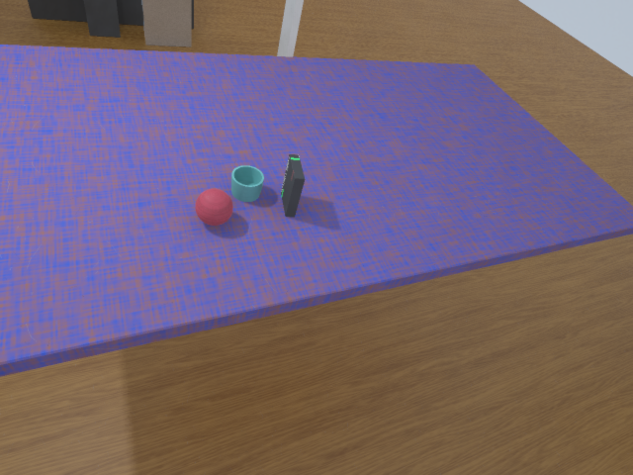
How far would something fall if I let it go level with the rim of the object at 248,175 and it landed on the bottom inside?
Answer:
approximately 2.9 cm
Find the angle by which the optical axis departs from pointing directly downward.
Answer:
approximately 43°
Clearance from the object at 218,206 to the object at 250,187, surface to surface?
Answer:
approximately 3.1 cm
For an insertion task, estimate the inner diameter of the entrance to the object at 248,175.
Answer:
approximately 4.5 cm
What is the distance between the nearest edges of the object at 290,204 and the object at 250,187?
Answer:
approximately 3.4 cm
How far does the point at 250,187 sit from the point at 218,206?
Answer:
approximately 7.9 cm
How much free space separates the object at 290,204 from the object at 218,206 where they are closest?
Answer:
approximately 8.7 cm
